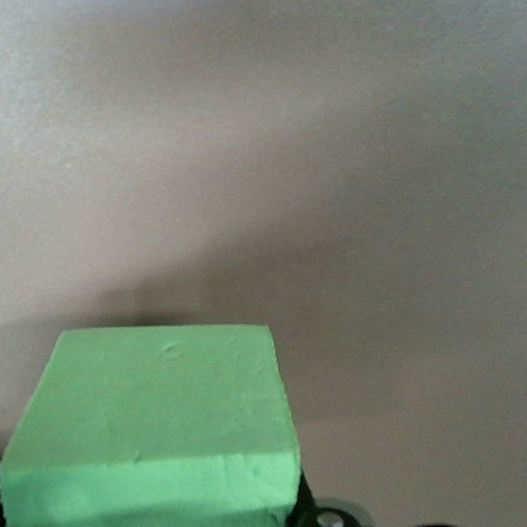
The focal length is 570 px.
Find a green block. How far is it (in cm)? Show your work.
Pixel: (152, 462)
Edges: (0, 469), (299, 469)
Span in the image = 299 - 0 = 299 px
Real span: about 5.8 cm
Distance = focal length * real span / span in the image = 570 * 5.8 / 299 = 11.1 cm
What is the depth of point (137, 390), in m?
0.133
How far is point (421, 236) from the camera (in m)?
0.193
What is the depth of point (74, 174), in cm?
18.3
